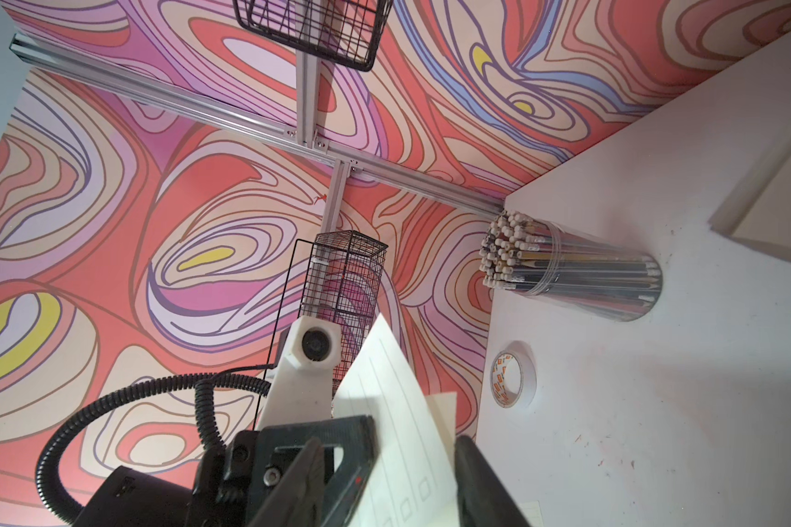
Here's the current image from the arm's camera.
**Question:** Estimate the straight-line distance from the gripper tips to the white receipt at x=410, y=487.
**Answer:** The gap is 1.6 cm.

